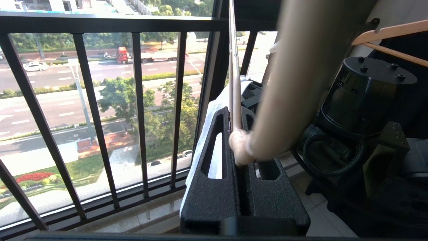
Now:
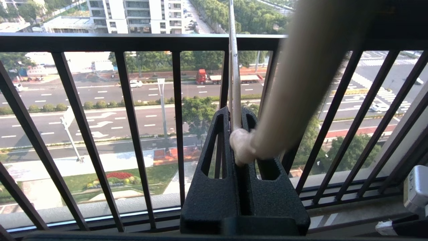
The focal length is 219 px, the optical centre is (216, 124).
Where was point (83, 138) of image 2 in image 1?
out of view
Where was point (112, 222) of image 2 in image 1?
[32, 224]
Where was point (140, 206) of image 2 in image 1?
[65, 202]
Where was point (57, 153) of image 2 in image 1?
out of view
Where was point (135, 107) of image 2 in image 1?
[41, 96]
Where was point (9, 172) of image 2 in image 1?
out of view
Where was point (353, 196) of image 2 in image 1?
hidden
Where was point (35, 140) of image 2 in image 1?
out of view
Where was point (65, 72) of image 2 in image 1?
out of view
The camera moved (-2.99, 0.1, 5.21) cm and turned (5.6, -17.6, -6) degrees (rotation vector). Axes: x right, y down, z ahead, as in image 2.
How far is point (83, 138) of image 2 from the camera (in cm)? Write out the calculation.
Same point in image 1: out of view, so can't triangulate
Depth ~ 53.0 cm
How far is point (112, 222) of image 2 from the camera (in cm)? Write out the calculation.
Same point in image 1: (32, 224)
Lens distortion: small
Without the rotation = (32, 224) rotated by (-5.6, 17.6, 6) degrees = (112, 216)
Shift in y = 216 - 222 = -6 px, too small to triangulate
Depth ~ 76.7 cm
